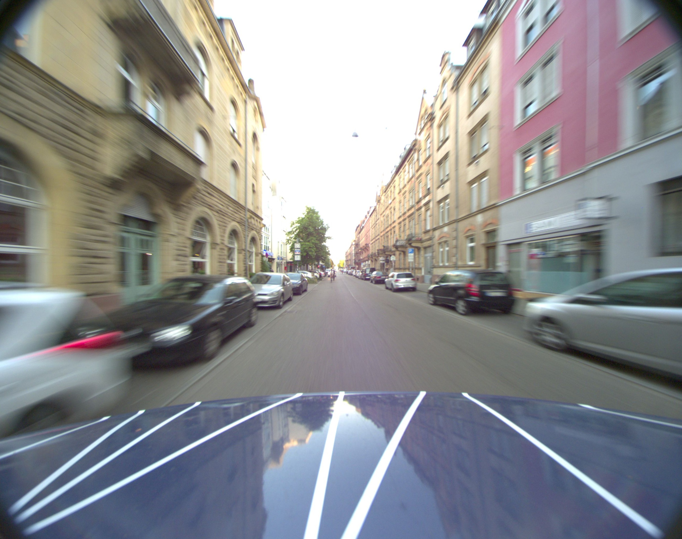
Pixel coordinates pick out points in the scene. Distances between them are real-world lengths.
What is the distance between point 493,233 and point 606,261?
7.00m

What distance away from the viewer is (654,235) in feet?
22.0

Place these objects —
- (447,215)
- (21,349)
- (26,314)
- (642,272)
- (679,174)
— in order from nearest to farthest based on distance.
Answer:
(21,349) < (26,314) < (679,174) < (642,272) < (447,215)

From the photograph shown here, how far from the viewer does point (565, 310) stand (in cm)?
431

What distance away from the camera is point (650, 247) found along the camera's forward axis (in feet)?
22.2

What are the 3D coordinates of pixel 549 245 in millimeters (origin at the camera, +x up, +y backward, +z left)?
(1108, -9977, -8634)

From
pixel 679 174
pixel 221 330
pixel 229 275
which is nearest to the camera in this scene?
pixel 221 330

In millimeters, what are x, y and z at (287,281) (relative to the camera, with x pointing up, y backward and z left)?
(-456, -11706, 2702)

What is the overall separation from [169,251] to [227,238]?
15.3ft

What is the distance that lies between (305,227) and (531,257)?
93.2 feet

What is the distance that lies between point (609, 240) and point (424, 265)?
17.3 metres

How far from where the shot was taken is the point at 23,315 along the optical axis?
188cm

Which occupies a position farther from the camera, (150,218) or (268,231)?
(268,231)

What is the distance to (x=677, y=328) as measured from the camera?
114 inches

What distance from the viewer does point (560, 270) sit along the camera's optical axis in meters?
11.4

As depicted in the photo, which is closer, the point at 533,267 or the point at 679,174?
the point at 679,174

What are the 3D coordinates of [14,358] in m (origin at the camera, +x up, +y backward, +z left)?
(-0.60, -1.67, 2.30)

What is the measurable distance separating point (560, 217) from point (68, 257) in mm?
15491

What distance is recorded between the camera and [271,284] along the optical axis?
1234 cm

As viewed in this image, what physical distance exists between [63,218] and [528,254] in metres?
16.2

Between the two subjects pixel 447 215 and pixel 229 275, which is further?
pixel 447 215

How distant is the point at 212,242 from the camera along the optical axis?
1167 centimetres

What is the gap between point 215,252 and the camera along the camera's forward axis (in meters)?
11.8
